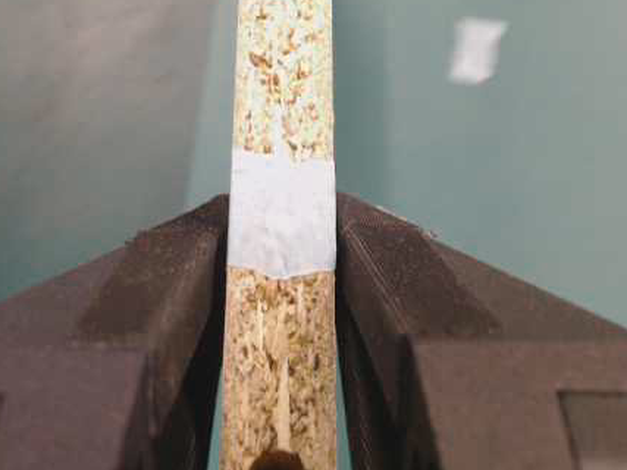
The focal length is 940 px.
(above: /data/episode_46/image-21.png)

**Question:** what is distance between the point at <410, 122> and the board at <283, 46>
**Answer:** 5.1 in

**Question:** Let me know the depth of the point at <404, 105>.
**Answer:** 10.5 in

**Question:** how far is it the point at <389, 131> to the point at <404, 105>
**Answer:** 0.4 in

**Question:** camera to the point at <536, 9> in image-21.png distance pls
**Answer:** 11.0 in

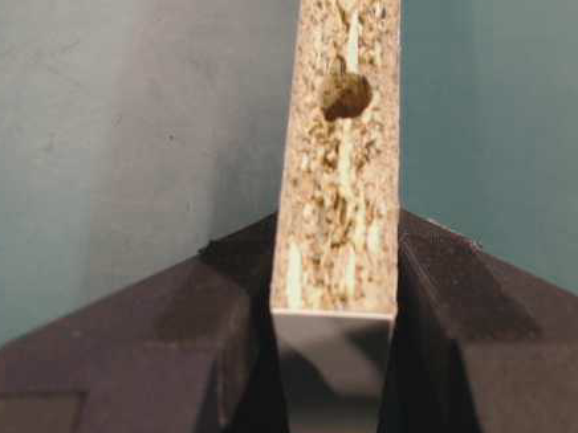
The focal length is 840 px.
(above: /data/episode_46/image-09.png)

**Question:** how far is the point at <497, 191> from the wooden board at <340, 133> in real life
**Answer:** 2.8 in

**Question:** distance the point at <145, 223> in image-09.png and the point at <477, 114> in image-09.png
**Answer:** 3.1 in

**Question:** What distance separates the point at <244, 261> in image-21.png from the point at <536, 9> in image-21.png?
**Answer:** 7.2 in

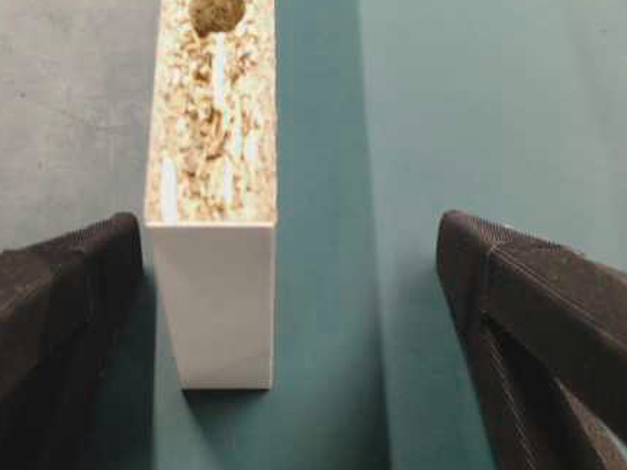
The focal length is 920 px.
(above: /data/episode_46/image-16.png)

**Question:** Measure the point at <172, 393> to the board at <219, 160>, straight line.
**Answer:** 2.3 in

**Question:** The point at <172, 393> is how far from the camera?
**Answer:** 6.3 in

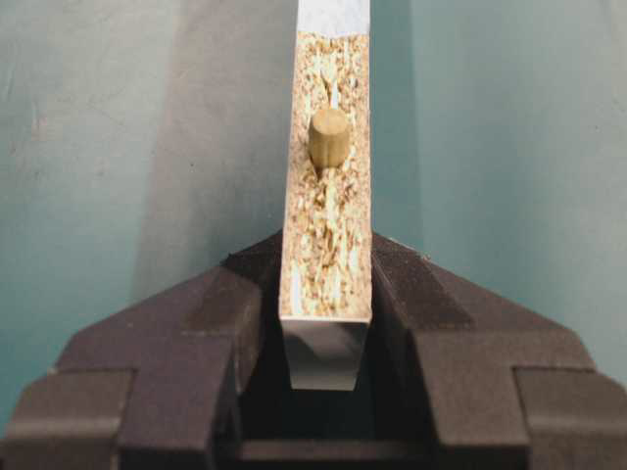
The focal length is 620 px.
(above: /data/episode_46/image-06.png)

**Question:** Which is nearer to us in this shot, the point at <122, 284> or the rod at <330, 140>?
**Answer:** the rod at <330, 140>

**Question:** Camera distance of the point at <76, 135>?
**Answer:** 7.5 in

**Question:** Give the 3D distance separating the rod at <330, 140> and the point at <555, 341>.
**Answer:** 2.4 in

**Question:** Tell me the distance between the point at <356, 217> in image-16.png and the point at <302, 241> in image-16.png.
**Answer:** 0.5 in

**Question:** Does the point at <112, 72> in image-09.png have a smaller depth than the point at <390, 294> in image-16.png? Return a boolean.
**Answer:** false

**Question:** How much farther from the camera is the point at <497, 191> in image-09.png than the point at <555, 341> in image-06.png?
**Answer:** 3.6 in

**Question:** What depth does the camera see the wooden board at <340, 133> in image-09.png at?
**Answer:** 4.8 in

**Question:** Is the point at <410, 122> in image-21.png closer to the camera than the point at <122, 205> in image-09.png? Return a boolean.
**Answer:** false

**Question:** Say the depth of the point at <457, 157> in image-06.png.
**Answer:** 7.5 in

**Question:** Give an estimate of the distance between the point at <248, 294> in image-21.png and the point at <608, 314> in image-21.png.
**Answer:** 6.0 in

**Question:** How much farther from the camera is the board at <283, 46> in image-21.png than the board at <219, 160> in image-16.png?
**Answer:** 0.9 in

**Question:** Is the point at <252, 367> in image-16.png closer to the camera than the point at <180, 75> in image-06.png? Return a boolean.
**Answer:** true

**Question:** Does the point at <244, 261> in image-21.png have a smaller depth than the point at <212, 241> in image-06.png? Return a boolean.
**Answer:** true

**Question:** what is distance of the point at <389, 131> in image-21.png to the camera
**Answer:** 10.4 in

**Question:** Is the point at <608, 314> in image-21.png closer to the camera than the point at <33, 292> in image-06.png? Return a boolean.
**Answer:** false

